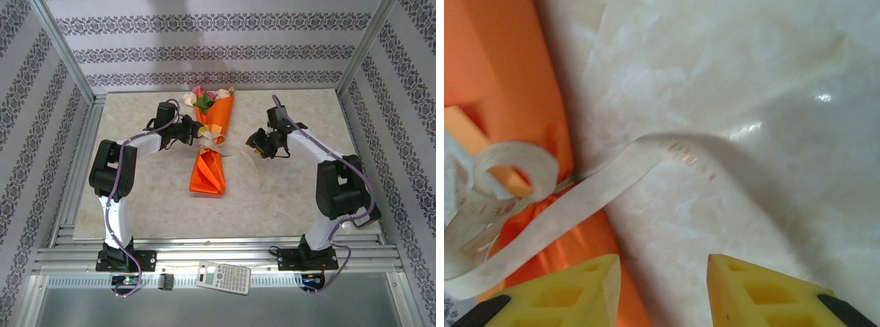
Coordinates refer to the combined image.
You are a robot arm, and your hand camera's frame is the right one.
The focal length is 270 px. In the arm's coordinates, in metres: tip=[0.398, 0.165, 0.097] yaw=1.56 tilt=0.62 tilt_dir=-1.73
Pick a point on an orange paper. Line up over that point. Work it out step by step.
Orange paper: pixel (506, 82)
Spot straight below the gripper: (746, 185)
Gap right in the picture ≈ -0.142 m
Gap up in the picture ≈ 0.055 m
Picture right, in the arm's axes = (cos(yaw), sin(yaw)) = (cos(1.56), sin(1.56)) = (0.011, 1.000)
Picture up, in the arm's axes = (-sin(yaw), cos(yaw)) = (-1.000, 0.011)
Move = gap right × picture right + gap up × picture up = -0.142 × (0.011, 1.000) + 0.055 × (-1.000, 0.011) = (-0.057, -0.141) m
Target = tip + move = (0.398, 0.165) + (-0.057, -0.141) = (0.341, 0.024) m
Distance to move = √((-0.057)² + (-0.141)²) = 0.152 m
Lined up to begin with (within 0.02 m)? 0.152 ≥ 0.02, so no
